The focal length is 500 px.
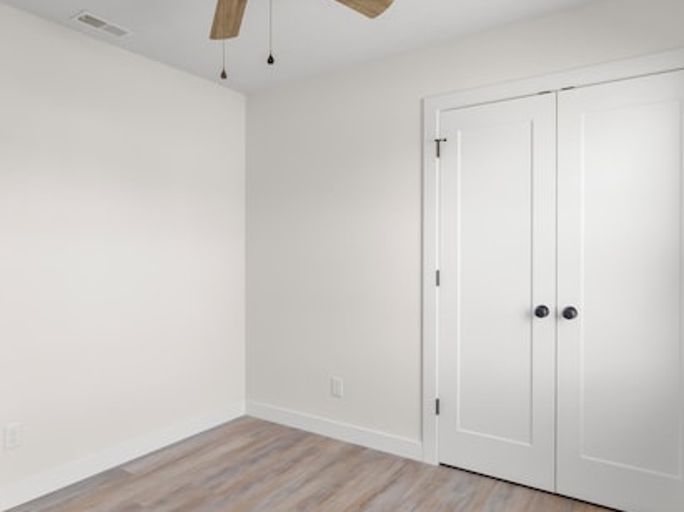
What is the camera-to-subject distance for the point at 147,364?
318 cm

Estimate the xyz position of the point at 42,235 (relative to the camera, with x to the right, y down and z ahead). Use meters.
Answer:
(-1.63, -0.11, 2.61)

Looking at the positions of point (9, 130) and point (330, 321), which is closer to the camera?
point (9, 130)

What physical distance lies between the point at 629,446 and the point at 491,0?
7.59 ft

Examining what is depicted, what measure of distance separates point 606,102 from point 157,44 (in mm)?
2517

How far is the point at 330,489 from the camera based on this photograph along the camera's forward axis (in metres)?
2.77

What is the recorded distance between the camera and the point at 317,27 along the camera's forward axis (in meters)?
2.83

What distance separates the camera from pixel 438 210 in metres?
3.09

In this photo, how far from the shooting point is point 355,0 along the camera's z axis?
1.96 metres

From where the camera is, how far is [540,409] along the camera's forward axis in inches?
110

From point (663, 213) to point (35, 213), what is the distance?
124 inches

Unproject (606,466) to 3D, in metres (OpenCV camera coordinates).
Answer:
(1.32, 1.06, 2.62)

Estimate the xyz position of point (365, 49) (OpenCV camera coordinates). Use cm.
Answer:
(14, -130, 316)

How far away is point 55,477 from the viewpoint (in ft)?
8.70

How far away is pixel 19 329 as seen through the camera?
8.24 feet

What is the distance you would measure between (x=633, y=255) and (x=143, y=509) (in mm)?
2742

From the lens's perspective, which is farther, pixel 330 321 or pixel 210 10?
pixel 330 321

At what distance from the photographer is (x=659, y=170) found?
2494 millimetres

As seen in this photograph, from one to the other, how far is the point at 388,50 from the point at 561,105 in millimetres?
1097

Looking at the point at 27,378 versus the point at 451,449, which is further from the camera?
the point at 451,449

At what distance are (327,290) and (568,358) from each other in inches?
62.0
